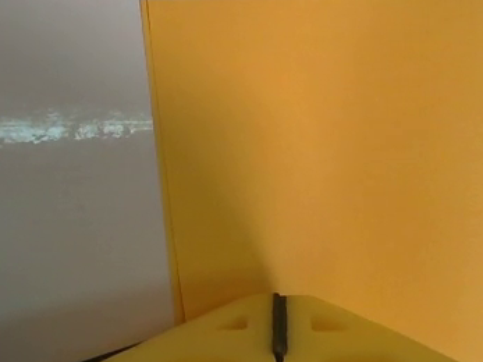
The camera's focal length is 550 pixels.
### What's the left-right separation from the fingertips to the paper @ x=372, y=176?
0.7 in right

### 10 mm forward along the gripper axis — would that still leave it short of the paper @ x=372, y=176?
yes

